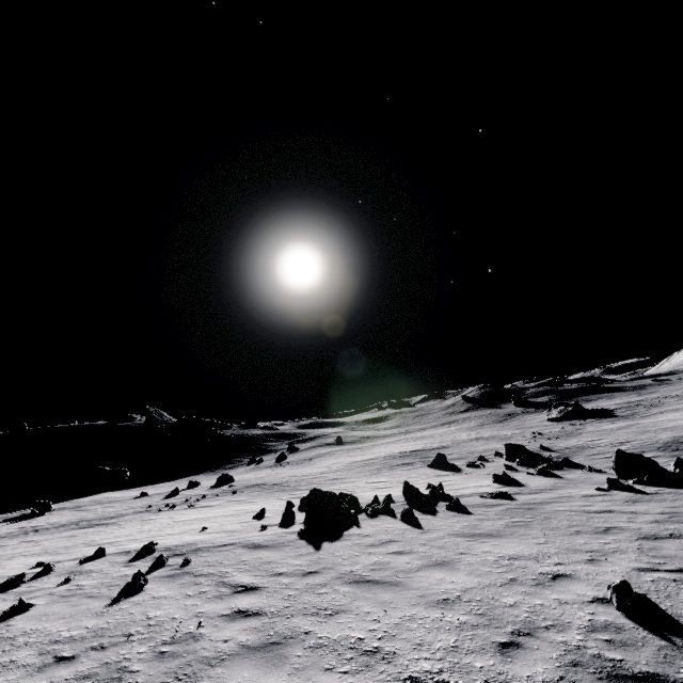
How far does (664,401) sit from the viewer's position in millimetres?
48844

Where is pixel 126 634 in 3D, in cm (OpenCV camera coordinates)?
(-322, 438, 511)

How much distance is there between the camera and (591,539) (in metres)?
8.36

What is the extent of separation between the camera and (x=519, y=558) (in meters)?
7.40

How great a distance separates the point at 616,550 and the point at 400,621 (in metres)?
5.79

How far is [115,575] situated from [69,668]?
416 cm

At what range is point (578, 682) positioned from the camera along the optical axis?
3.71 metres

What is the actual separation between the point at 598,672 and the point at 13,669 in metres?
7.15

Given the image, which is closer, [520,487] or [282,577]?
[282,577]

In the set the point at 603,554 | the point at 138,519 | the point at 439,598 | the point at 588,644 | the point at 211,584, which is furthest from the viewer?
the point at 138,519

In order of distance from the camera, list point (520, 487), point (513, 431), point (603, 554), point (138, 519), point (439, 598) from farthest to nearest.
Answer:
point (513, 431) > point (138, 519) > point (520, 487) > point (603, 554) > point (439, 598)

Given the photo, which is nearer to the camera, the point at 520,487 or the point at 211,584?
the point at 211,584

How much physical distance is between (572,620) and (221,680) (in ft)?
15.8

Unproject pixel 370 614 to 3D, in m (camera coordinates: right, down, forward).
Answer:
(0.46, 4.27, 5.34)

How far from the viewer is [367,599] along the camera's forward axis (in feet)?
19.3

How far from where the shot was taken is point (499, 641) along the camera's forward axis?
4457mm

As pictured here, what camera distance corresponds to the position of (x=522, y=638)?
14.8 ft

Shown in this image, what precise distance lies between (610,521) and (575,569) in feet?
14.6

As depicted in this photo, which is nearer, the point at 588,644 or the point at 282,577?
the point at 588,644

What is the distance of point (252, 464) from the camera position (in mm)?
62375

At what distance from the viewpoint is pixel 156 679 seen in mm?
4062

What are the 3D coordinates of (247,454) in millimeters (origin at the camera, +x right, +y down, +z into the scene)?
(-20898, 24912, 75562)

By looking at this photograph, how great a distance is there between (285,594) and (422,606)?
2446mm
